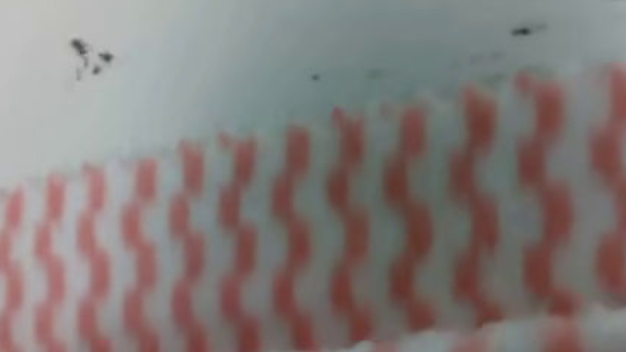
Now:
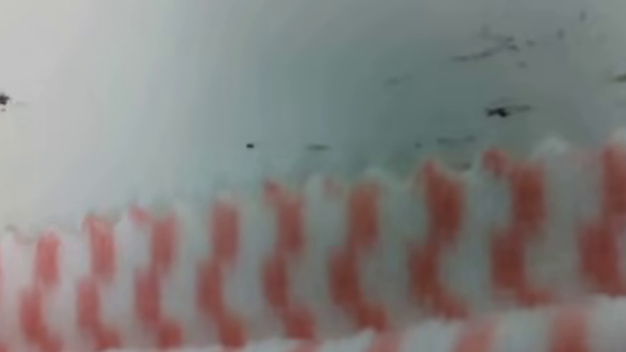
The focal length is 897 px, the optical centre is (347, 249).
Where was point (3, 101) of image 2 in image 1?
[108, 59]
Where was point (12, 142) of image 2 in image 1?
[114, 91]
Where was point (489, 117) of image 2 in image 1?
[513, 36]
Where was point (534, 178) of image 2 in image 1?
[551, 79]
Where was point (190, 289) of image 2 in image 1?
[265, 196]
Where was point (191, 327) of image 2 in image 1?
[267, 227]
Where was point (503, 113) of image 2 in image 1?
[526, 31]
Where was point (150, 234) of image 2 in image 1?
[231, 154]
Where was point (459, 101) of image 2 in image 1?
[488, 25]
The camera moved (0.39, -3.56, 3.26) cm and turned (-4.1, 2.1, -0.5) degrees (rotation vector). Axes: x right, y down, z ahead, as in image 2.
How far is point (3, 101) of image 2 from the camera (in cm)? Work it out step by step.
Same point in image 1: (108, 59)
Lens distortion: small
Corrected for the turn = (108, 59) rotated by (4.1, -2.1, 0.5) degrees = (70, -14)
Parallax in y = -14 − 101 = -115 px
Pixels from centre = -14 − 249 = -263 px
Depth = (focal length × move down − pixels from centre × move ahead) / parallax = (897 × (-3.56) − (-263) × 3.26) / (-115) = (-3193.32 − (-857.38)) / (-115) = -2335.94 / (-115) = 20.3 cm
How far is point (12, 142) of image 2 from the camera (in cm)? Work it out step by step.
Same point in image 1: (114, 91)
Lens distortion: small
Corrected for the turn = (114, 91) rotated by (4.1, -2.1, 0.5) degrees = (76, 20)
Parallax in y = 20 − 142 = -122 px
Pixels from centre = 20 − 249 = -229 px
Depth = (focal length × move down − pixels from centre × move ahead) / parallax = (897 × (-3.56) − (-229) × 3.26) / (-122) = (-3193.32 − (-746.54)) / (-122) = -2446.78 / (-122) = 20.1 cm
